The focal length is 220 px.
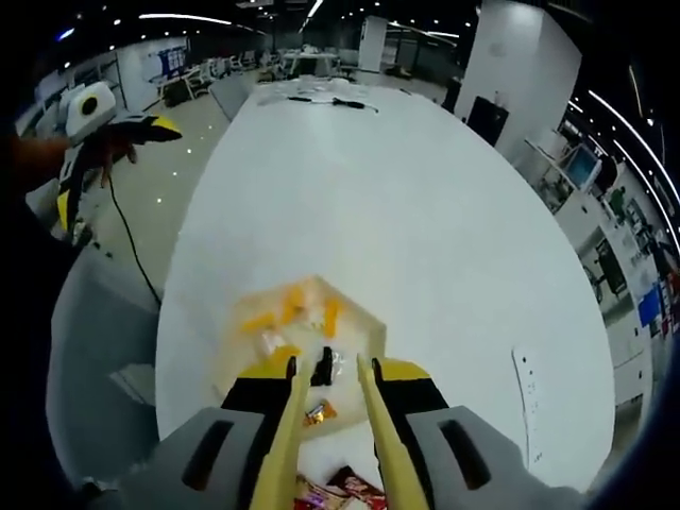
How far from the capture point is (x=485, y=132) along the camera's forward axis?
1.775 metres

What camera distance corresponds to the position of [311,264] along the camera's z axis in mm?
352

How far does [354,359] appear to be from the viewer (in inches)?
10.46

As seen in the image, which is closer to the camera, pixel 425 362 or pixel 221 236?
pixel 425 362

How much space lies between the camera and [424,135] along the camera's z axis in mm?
722

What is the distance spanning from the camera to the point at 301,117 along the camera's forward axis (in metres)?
0.703

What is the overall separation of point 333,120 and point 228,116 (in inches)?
16.66

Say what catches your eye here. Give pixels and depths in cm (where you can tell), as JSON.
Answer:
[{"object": "paper strip", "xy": [528, 398]}, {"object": "tray", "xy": [308, 287], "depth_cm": 29.9}]

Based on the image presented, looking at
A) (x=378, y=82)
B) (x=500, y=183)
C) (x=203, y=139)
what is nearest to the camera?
(x=500, y=183)

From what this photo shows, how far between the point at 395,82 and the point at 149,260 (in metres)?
6.038

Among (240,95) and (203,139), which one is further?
(203,139)

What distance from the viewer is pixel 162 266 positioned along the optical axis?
1.413 meters

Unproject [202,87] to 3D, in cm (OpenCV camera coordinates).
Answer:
(-323.9, -416.3, 349.8)

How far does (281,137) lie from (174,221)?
172.9 centimetres

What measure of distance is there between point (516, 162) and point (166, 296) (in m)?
3.052

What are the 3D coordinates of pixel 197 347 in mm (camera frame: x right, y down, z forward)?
(-195, 125, 254)

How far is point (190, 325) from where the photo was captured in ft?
0.890

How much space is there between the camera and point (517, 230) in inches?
18.45
